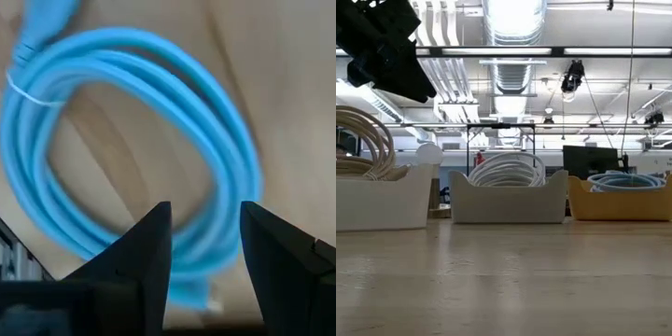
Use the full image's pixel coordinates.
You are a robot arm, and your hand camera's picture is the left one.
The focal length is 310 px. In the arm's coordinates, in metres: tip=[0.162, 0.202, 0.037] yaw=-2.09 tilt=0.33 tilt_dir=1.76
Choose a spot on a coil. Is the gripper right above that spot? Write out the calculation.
Coil: pixel (131, 42)
Where the gripper would land: (224, 177)
Error right in the image ≈ -0.041 m
Error up in the image ≈ 0.053 m
Image right, in the arm's axes = (cos(yaw), sin(yaw)) = (cos(-2.09), sin(-2.09)) = (-0.496, -0.868)
Image up, in the arm's axes = (-sin(yaw), cos(yaw)) = (0.868, -0.496)
Move = error right × image right + error up × image up = -0.041 × (-0.496, -0.868) + 0.053 × (0.868, -0.496) = (0.066, 0.009) m
New position = tip + move = (0.162, 0.202) + (0.066, 0.009) = (0.228, 0.211) m
Distance to move = √(0.066² + 0.009²) = 0.067 m
Lined up (within 0.02 m)? 0.067 ≥ 0.02, so no
